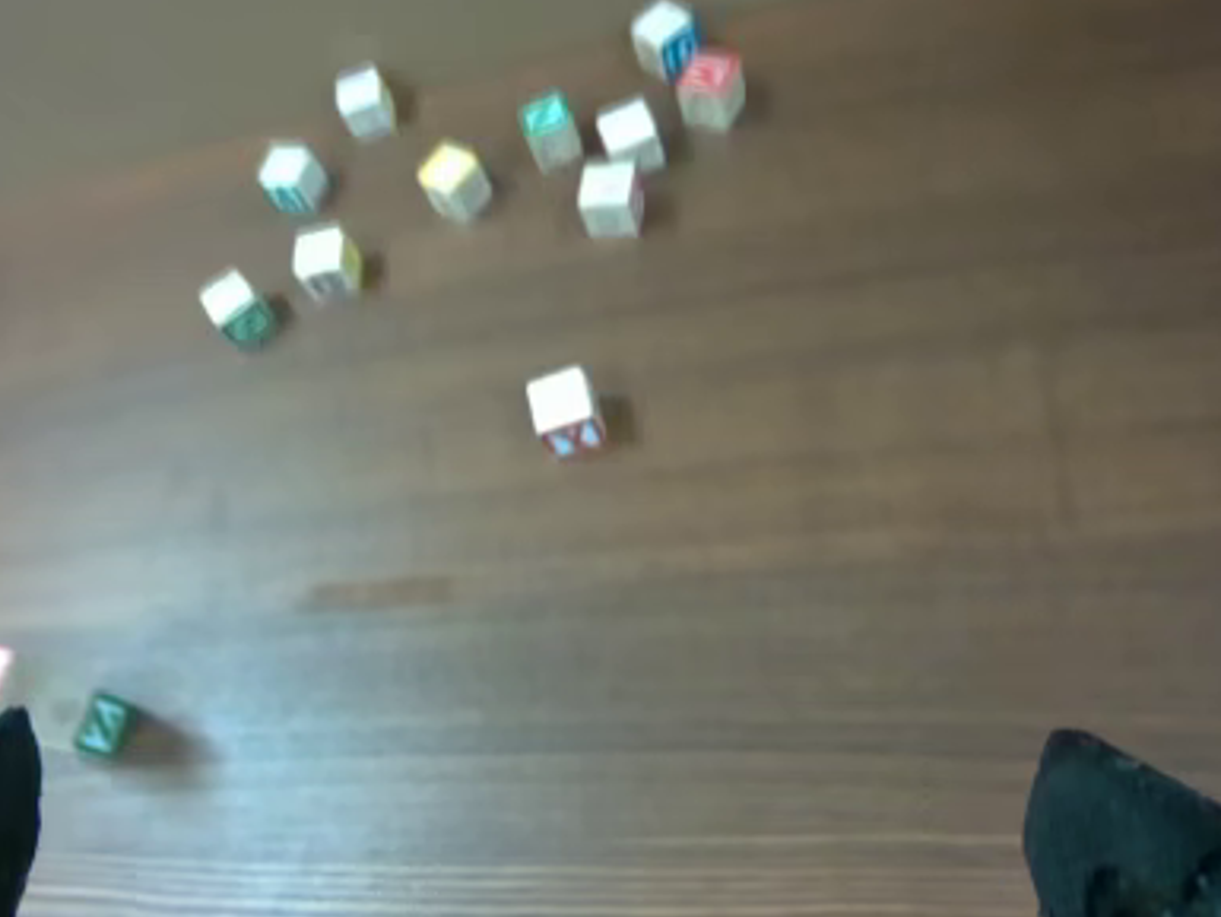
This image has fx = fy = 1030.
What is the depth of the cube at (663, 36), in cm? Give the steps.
True size ≈ 4.7 cm
Edges: (644, 69), (683, 3)
Size in pixels = √((683 − 644)² + (69 − 3)²) = 77 px
Depth = focal length × true size / size in pixels = 1030 × 4.7 / 77 = 62.9 cm
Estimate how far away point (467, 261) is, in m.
0.636
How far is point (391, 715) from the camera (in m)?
0.497
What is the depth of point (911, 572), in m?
0.455
